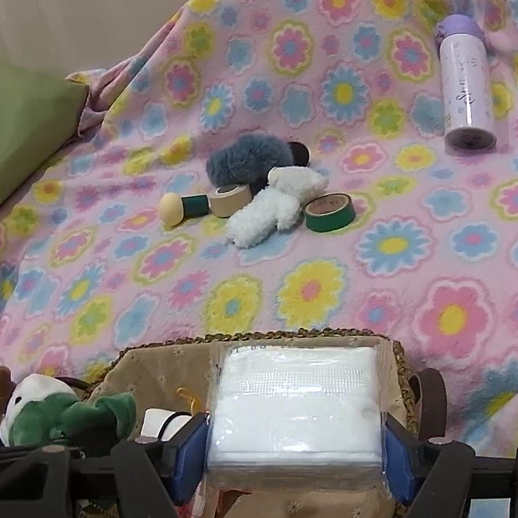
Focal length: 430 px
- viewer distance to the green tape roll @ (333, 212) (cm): 39.1
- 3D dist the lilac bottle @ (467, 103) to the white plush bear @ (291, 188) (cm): 23.3
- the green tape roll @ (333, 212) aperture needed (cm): 4.7
